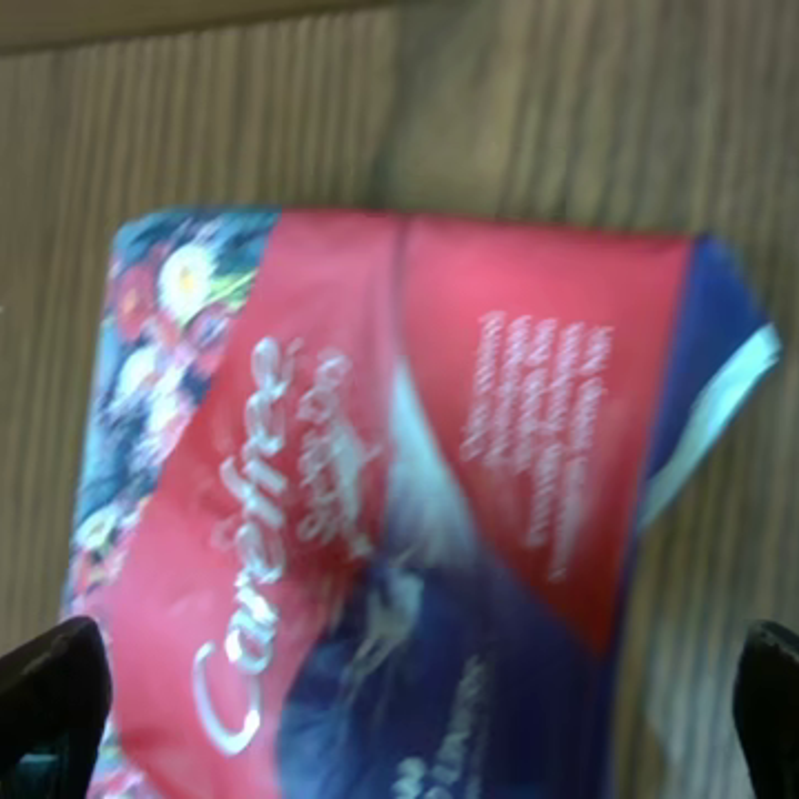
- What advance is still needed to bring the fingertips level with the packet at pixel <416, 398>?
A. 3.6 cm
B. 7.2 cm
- A
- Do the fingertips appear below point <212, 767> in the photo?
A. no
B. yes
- A
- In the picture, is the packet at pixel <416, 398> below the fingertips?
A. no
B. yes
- A
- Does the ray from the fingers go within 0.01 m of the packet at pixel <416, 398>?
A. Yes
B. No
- B
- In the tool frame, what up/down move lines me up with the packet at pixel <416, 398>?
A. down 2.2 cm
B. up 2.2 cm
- B
